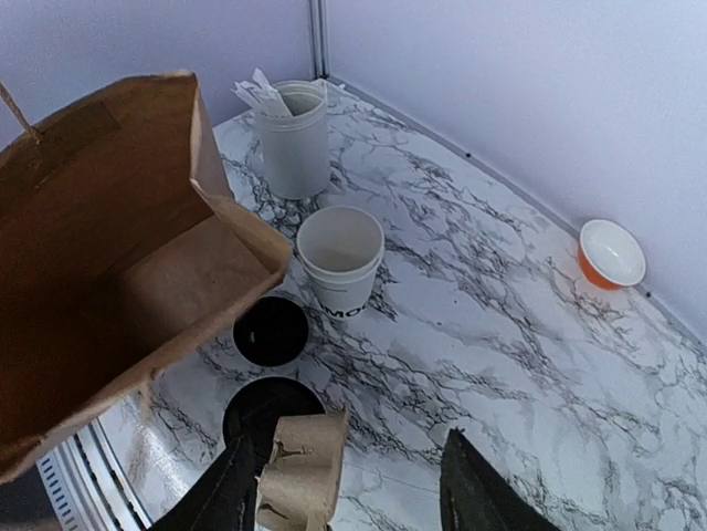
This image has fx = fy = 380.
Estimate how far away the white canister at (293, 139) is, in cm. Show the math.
Real size ~ 9.6 cm
Opposite edges: (260, 141), (327, 138)
Apparent size = sqrt((327 - 260)**2 + (141 - 138)**2) = 67 px
Distance from the camera = focal length * real size / apparent size = 380 * 9.6 / 67 = 54.4 cm
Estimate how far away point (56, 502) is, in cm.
31.7
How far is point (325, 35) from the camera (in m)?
0.787
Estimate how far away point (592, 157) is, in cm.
47.4
